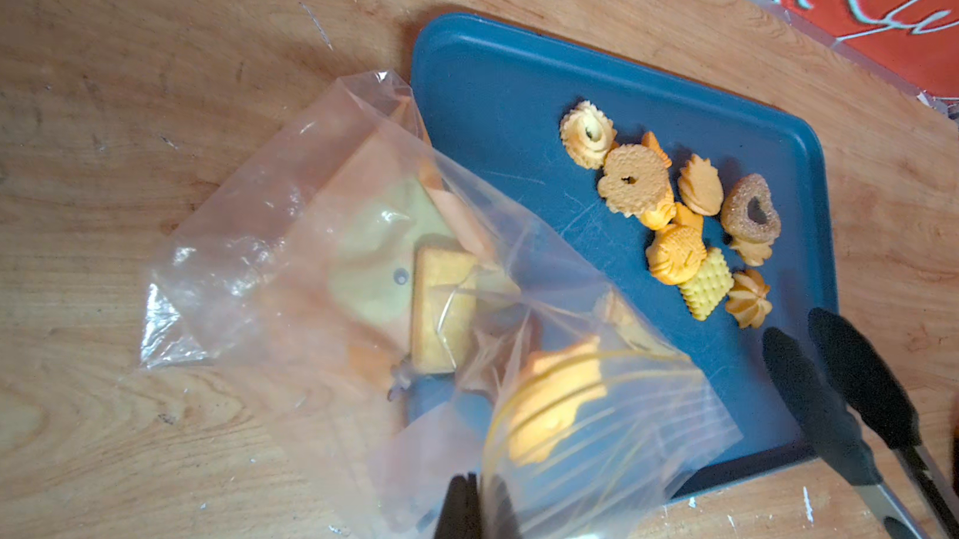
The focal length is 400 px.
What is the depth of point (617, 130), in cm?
27.2
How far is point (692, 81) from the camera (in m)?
0.315
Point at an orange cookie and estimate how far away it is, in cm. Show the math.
Position in the image: (634, 187)
Opposite edges: (617, 147), (646, 212)
Size in the image = sqrt((646 - 617)**2 + (212 - 147)**2) = 71 px
Actual size ~ 4.2 cm
Depth = focal length * actual size / size in the image = 400 * 4.2 / 71 = 23.7 cm
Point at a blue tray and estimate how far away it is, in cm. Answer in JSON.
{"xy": [501, 80], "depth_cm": 23.7}
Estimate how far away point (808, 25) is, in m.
0.428
